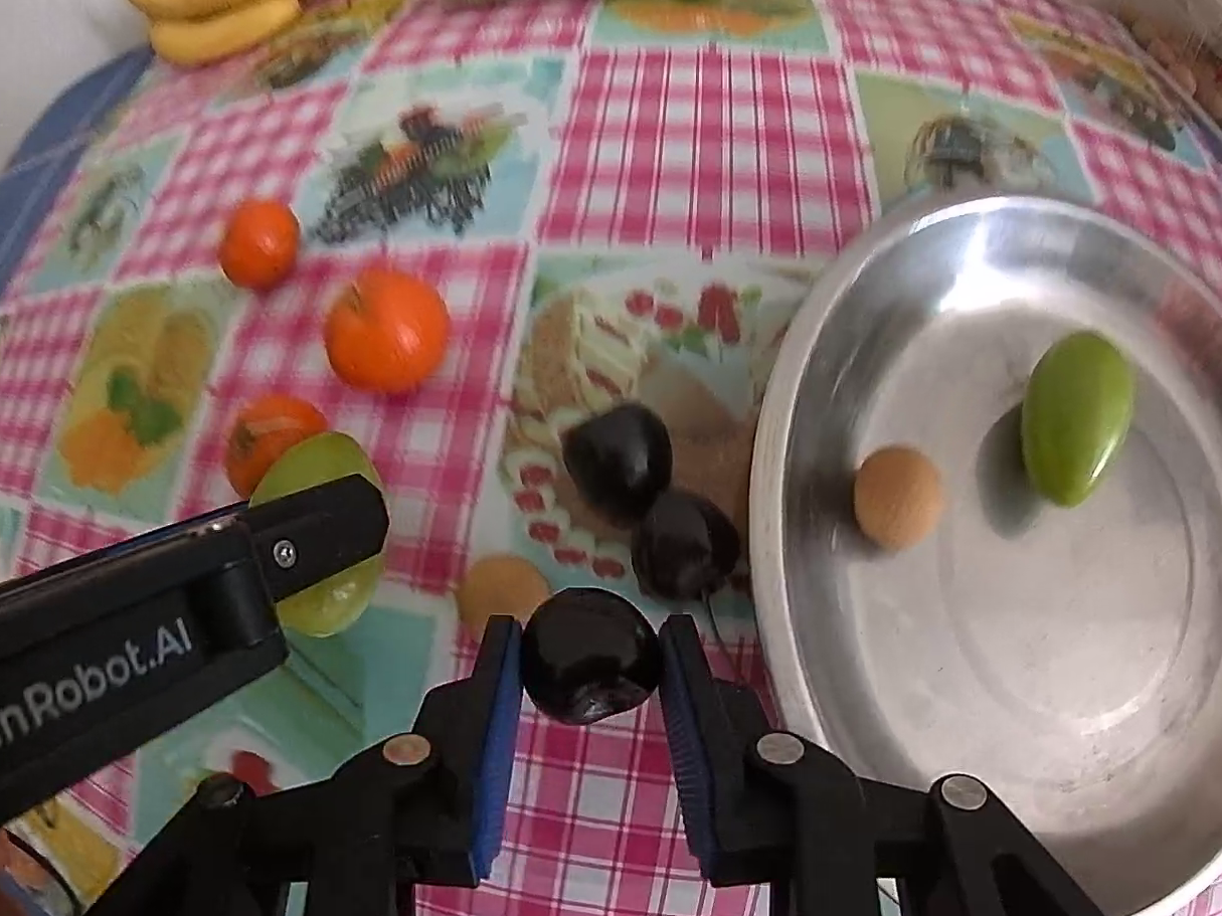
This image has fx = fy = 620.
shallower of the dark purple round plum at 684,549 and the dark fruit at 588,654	The dark fruit.
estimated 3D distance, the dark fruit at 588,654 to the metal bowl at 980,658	12cm.
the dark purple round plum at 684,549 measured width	3cm.
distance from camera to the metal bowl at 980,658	14cm.
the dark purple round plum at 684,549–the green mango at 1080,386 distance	12cm.
